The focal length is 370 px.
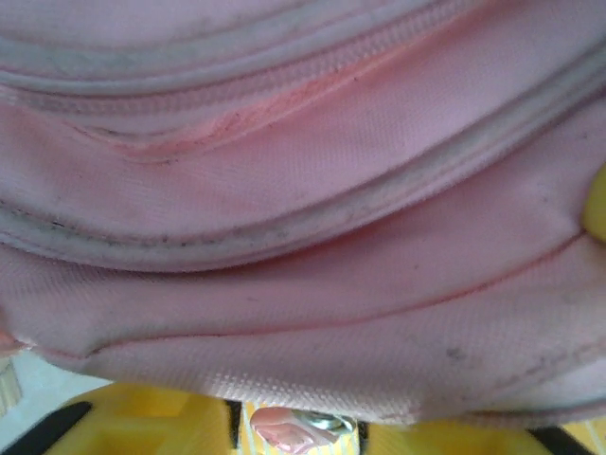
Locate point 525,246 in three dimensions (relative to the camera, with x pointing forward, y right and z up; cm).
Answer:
(7.2, 4.4, -0.3)

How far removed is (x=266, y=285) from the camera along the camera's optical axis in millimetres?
77

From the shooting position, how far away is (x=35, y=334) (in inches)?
2.99

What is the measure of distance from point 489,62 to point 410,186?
0.095 feet

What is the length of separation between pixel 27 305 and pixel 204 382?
0.04m

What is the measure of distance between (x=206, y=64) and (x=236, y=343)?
5.3cm

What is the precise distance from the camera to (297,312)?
73 millimetres

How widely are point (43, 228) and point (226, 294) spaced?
43 mm

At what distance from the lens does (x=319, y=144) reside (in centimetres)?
7.6

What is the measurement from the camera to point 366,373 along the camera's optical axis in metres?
0.06

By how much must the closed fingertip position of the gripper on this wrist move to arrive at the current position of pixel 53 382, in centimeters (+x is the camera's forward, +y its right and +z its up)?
(6.3, -10.4, -3.0)

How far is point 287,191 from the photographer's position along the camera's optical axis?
7.6cm

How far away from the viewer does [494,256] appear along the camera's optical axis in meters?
0.07

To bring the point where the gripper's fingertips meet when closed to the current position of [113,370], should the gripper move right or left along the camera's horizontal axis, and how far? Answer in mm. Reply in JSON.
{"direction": "left", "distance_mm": 36}

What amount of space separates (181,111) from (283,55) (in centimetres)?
2.3

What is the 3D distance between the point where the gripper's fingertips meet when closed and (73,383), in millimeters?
120

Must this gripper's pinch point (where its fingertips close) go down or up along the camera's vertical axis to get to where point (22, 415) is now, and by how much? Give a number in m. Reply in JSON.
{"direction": "down", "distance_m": 0.043}

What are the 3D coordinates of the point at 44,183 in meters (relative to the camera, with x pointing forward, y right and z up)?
(0.077, -0.053, 0.010)

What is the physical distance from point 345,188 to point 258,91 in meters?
0.03

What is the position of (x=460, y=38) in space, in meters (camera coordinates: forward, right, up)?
(0.074, 0.033, 0.039)

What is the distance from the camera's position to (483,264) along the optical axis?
71mm

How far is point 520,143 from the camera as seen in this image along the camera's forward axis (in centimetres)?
7.5
